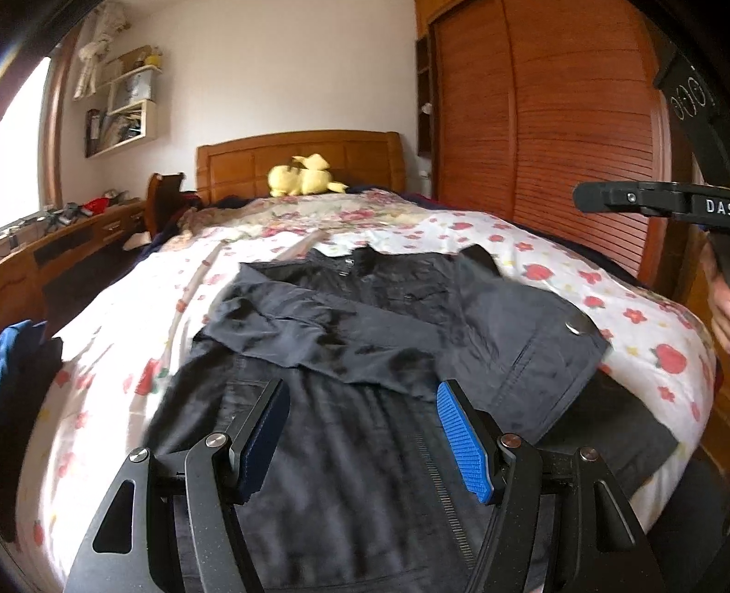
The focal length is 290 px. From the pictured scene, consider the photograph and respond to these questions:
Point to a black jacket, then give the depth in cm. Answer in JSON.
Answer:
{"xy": [366, 329], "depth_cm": 38.5}

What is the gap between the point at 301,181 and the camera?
1653mm

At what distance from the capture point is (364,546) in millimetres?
122

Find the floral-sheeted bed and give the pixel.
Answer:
(642, 329)

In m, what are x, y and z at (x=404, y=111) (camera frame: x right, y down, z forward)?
(0.309, -1.491, 1.982)

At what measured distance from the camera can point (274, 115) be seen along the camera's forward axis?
1.708m

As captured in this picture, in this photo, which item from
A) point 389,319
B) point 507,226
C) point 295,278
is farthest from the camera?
point 507,226

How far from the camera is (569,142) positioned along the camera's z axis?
753mm

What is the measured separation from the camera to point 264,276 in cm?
52.7

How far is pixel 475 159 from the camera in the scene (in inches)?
54.56

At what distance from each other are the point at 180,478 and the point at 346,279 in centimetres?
51.4

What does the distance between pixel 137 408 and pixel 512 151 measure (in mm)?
1478

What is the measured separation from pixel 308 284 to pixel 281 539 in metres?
0.457

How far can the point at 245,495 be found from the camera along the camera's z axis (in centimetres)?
5.8

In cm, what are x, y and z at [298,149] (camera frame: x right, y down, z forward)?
(-45.7, -102.1, 178.7)

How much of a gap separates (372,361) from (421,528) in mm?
180

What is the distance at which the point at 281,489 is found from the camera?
6.01 inches

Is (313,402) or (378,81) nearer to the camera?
(313,402)

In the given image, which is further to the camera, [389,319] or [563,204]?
[563,204]
